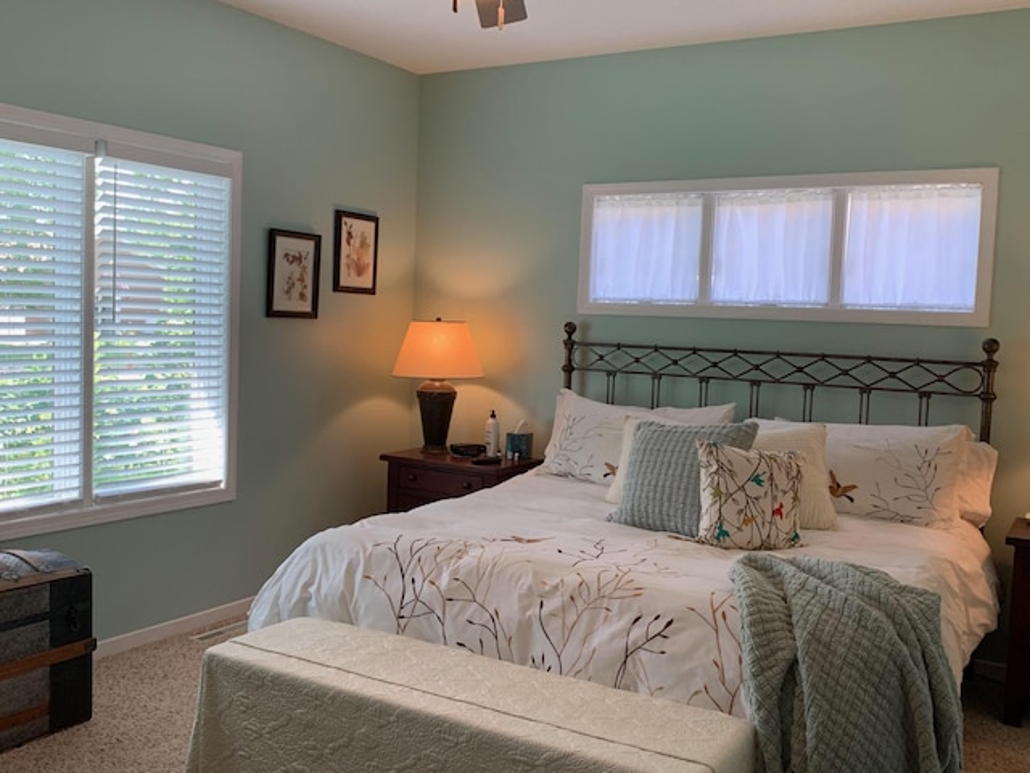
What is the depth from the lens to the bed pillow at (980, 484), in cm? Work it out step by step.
Edges: (982, 441), (972, 525)
Actual size across the line of sight ≈ 32.8 cm
Size in pixels = √((982 - 972)² + (525 - 441)²) = 85 px
Focal length ≈ 970 px
Depth = focal length · actual size / size in pixels = 970 · 32.8 / 85 = 374.3 cm
